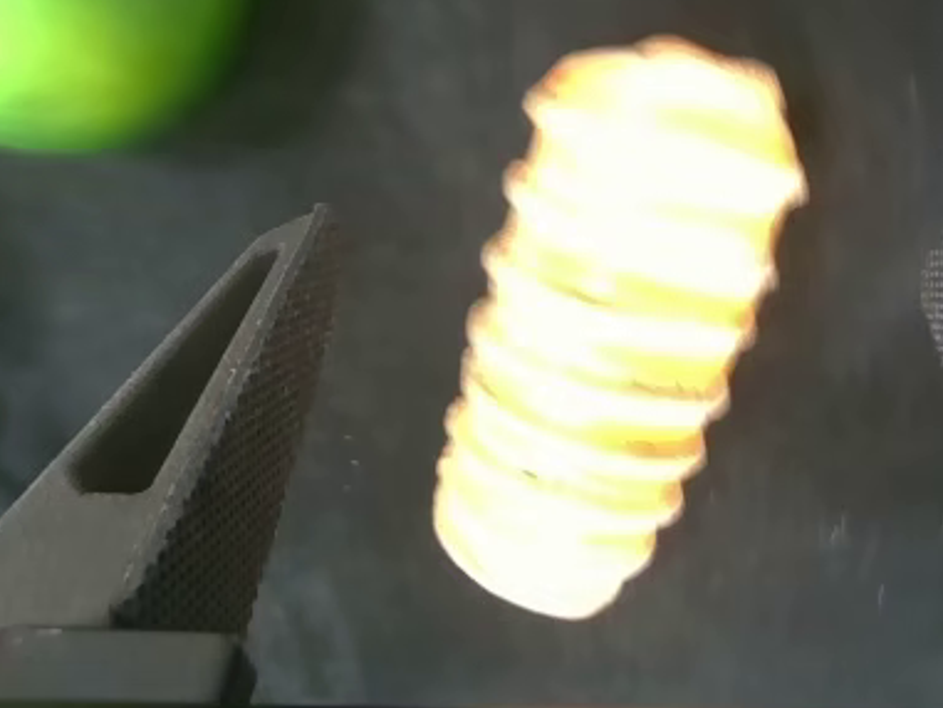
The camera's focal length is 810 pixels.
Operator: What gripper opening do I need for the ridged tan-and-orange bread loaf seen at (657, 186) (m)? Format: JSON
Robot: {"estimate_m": 0.058}
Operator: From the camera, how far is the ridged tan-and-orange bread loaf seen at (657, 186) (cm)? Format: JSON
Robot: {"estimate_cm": 16.2}
